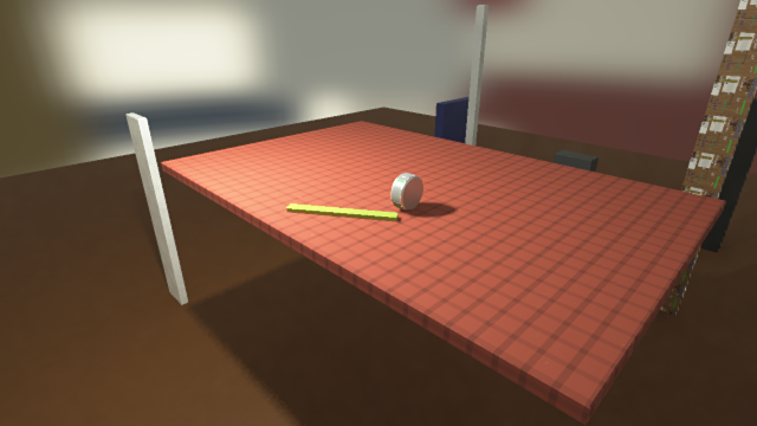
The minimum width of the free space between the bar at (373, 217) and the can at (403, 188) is 0.7 inches.
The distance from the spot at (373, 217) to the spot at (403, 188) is 3.7 inches.
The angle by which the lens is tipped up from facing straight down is 66 degrees.
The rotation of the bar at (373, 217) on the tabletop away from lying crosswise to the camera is 12 degrees.
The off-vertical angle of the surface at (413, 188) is 0 degrees.
